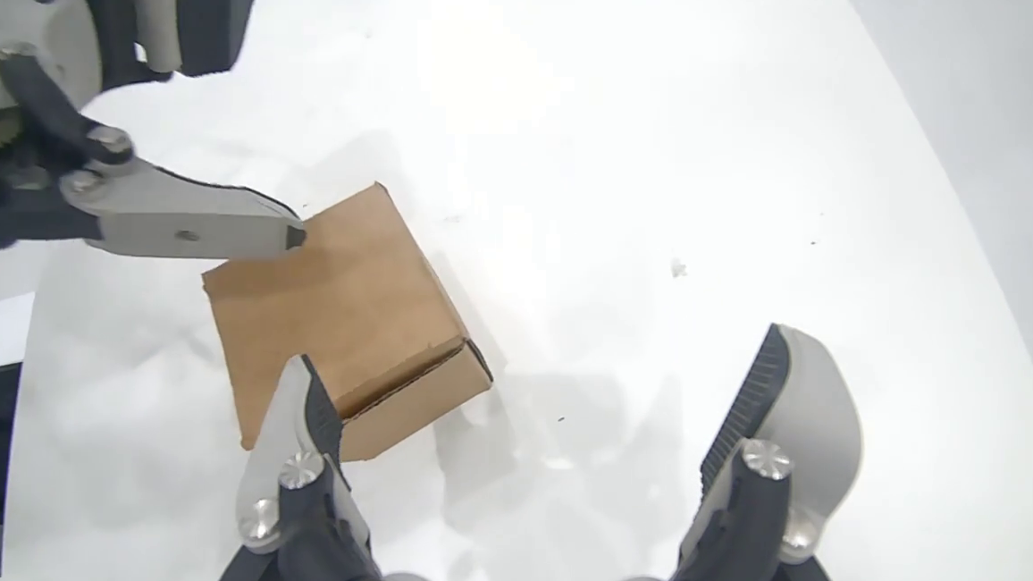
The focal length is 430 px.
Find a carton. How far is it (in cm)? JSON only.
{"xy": [341, 305], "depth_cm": 15.2}
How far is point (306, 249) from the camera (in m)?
0.162
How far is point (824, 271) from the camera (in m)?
0.234
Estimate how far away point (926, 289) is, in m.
0.228
